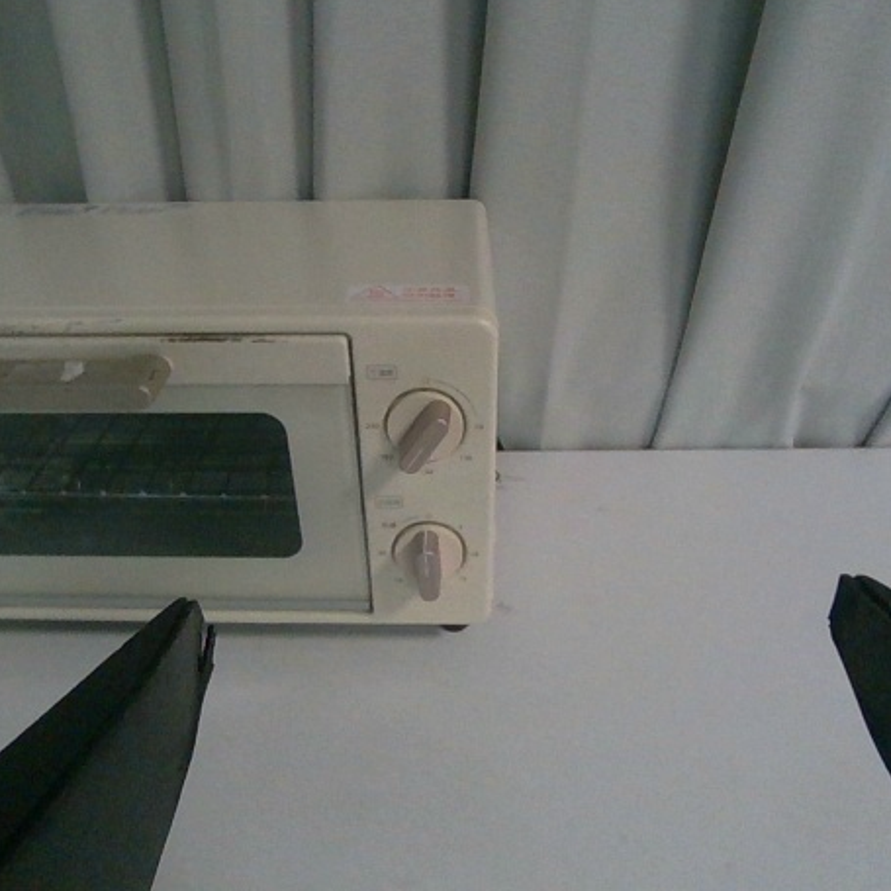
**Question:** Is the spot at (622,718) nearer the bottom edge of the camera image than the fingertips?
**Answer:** yes

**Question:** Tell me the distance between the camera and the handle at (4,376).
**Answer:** 32.5 cm

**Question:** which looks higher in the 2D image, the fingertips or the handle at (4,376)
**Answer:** the handle at (4,376)

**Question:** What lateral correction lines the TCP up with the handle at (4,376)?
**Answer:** left: 18.4 cm

